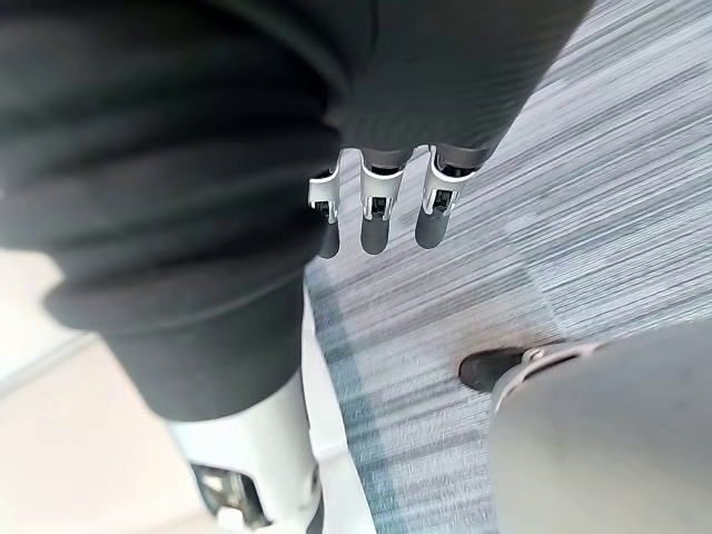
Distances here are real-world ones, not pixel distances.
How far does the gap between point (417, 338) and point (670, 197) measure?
437 mm

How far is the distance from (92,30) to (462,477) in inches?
25.22

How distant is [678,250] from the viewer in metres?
0.49

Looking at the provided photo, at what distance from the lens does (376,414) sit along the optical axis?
0.59m

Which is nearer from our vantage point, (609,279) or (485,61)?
(485,61)

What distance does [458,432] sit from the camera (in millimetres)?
547

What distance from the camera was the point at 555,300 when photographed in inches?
20.78

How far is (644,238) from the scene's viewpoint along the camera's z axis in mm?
503

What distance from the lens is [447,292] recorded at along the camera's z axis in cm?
58.0

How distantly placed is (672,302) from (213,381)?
2.134ft

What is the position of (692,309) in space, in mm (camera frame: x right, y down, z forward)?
(493, 42, 473)

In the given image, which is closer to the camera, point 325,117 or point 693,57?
point 325,117

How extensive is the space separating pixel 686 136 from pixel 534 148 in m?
0.21

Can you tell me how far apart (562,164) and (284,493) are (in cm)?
65.1

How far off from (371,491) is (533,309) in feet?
1.35

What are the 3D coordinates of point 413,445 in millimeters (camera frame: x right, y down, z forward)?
(111, 278, 567)

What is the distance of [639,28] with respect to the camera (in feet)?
1.79

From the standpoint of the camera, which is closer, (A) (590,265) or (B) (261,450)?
(B) (261,450)

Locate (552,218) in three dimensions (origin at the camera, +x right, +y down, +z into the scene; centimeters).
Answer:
(33.2, -10.1, 54.6)

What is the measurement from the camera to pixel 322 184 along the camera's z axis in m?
0.14

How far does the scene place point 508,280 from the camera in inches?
21.74
